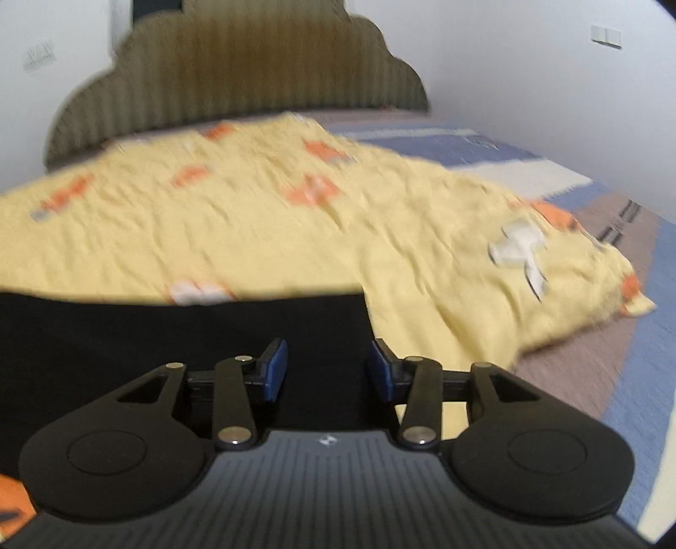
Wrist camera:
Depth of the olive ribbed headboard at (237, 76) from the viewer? Roughly 1.19 meters from the viewpoint.
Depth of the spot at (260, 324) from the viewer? Roughly 0.19 meters from the viewpoint.
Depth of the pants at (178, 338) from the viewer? Roughly 0.18 meters from the viewpoint.
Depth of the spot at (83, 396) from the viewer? Roughly 0.13 meters from the viewpoint.
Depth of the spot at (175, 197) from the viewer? Roughly 0.36 meters from the viewpoint.
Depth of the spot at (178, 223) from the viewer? Roughly 0.30 meters from the viewpoint.
